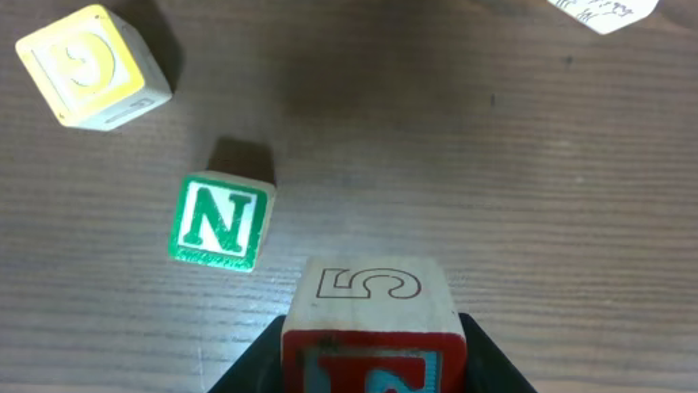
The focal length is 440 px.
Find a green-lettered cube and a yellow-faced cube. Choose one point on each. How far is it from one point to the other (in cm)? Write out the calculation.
Green-lettered cube: at (227, 201), depth ≈ 14.8 cm
Yellow-faced cube: at (87, 58), depth ≈ 14.0 cm
Gap in the image plane ≈ 6.2 cm
Depth gap = 14.8 - 14.0 = 0.8 cm
Distance = sqrt(gap in the image plane^2 + depth gap^2) = sqrt(6.2^2 + 0.8^2) = 6.3 cm
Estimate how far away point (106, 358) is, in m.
0.18
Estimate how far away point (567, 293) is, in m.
0.20
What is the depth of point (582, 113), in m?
0.19
